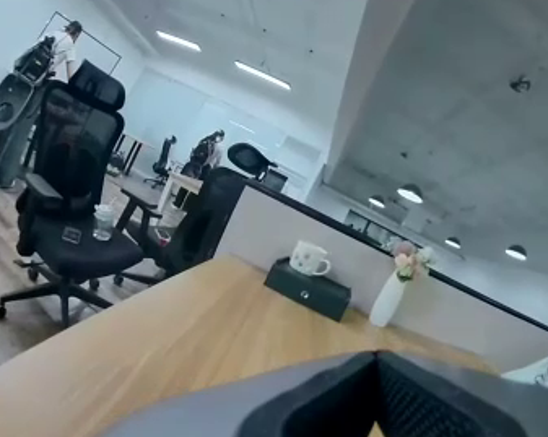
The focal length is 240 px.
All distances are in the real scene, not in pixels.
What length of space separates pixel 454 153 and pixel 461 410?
482.7cm

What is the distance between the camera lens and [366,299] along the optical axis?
79.2 cm

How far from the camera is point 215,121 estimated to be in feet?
17.525

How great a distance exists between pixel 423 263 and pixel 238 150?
3.587 feet

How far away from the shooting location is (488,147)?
274.3 centimetres

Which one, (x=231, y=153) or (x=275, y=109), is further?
(x=275, y=109)

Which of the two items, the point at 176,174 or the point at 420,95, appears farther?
the point at 420,95

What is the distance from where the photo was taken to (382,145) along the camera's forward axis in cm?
475.2

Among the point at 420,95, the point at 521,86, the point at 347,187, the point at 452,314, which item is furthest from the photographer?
the point at 347,187

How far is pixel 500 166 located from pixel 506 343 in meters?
3.761

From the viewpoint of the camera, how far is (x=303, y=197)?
5.485 metres

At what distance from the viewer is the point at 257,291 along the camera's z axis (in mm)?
652

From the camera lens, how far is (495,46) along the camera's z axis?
5.059 feet

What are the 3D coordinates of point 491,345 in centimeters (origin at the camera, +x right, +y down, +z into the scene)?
(91.6, 58.9, 70.4)

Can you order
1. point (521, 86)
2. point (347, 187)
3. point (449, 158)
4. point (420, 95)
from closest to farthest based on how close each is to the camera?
point (521, 86)
point (420, 95)
point (449, 158)
point (347, 187)

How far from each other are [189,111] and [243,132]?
1.278 metres

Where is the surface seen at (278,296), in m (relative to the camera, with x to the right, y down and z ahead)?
(0.006, 0.214, 0.674)

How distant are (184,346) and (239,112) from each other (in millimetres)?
5602

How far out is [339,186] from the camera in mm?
6437

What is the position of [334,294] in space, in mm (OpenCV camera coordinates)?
(157, 213, 647)

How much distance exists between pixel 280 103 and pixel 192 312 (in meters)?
5.515

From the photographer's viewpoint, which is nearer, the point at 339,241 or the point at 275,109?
the point at 339,241

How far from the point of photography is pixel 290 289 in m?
0.685
